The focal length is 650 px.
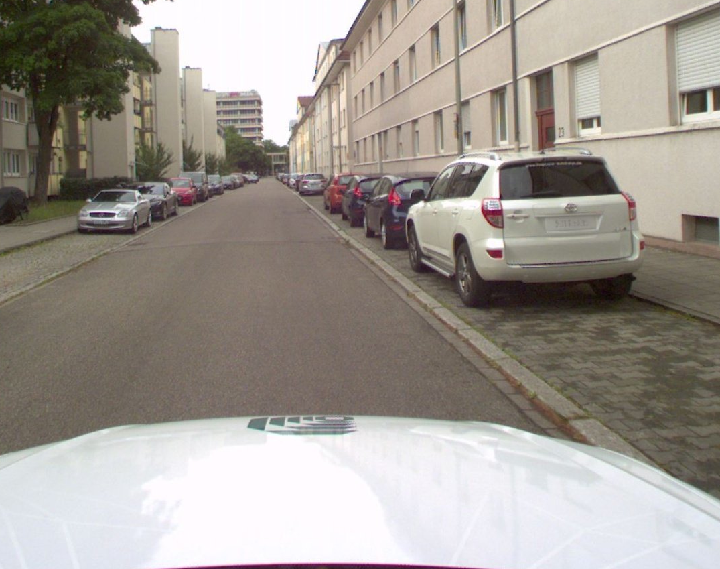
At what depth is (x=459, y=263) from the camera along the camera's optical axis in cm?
767

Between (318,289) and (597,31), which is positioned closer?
(318,289)

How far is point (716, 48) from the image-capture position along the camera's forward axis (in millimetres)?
9001

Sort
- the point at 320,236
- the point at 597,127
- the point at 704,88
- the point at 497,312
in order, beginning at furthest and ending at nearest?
the point at 320,236
the point at 597,127
the point at 704,88
the point at 497,312

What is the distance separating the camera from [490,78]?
56.7 ft

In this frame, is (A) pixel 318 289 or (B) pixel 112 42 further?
(B) pixel 112 42

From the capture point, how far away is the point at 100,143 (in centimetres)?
3884

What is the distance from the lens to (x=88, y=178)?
38.9 m

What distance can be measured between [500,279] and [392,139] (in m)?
25.2

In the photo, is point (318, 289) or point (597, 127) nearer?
point (318, 289)

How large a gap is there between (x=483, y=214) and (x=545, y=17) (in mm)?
8648

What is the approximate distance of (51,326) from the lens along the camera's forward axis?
689cm

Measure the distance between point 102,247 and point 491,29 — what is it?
1160 cm

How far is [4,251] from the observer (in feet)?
45.1

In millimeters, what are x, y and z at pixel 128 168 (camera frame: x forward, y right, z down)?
(39371, -14883, -7162)

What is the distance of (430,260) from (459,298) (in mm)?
1491

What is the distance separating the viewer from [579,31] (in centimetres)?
1222

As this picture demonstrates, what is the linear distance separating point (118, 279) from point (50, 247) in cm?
621

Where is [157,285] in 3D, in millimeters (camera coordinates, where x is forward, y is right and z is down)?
(9281, -2993, 13)

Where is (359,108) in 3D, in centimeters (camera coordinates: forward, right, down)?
(4186, -24, -1141)

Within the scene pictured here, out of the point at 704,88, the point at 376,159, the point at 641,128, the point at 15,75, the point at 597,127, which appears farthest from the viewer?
the point at 376,159

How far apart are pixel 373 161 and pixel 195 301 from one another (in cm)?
3065

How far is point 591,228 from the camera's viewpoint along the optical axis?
653 cm
